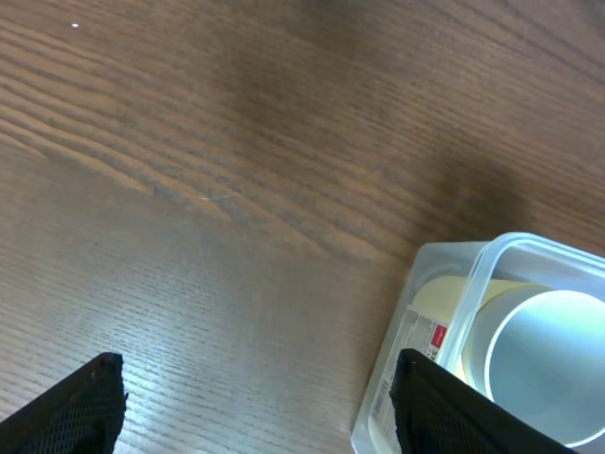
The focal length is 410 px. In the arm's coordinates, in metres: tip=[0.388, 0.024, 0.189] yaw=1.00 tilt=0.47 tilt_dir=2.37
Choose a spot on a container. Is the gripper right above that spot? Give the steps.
Container: pixel (489, 266)
Going straight down, the gripper lands at: (221, 275)
Gap right in the picture ~ 0.133 m
Gap up in the picture ~ 0.015 m
Picture right, in the arm's axes = (cos(yaw), sin(yaw)) = (cos(1.00), sin(1.00)) = (0.540, 0.841)
Picture up, in the arm's axes = (-sin(yaw), cos(yaw)) = (-0.841, 0.540)
Move = gap right * picture right + gap up * picture up = 0.133 * (0.540, 0.841) + 0.015 * (-0.841, 0.540) = (0.059, 0.120) m
Target = tip + move = (0.388, 0.024) + (0.059, 0.120) = (0.447, 0.144) m
Distance to move = sqrt(0.059**2 + 0.120**2) = 0.134 m
Lined up (within 0.02 m)? 0.134 >= 0.02, so no
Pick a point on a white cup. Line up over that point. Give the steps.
White cup: pixel (547, 351)
Going straight down, the gripper lands at: (221, 275)
Gap right in the picture ~ 0.186 m
Gap up in the picture ~ -0.036 m
Picture right, in the arm's axes = (cos(yaw), sin(yaw)) = (cos(1.00), sin(1.00)) = (0.540, 0.841)
Picture up, in the arm's axes = (-sin(yaw), cos(yaw)) = (-0.841, 0.540)
Move = gap right * picture right + gap up * picture up = 0.186 * (0.540, 0.841) + (-0.036) * (-0.841, 0.540) = (0.131, 0.137) m
Target = tip + move = (0.388, 0.024) + (0.131, 0.137) = (0.519, 0.161) m
Distance to move = sqrt(0.131**2 + 0.137**2) = 0.190 m
Already lined up (within 0.02 m)? 0.190 >= 0.02, so no
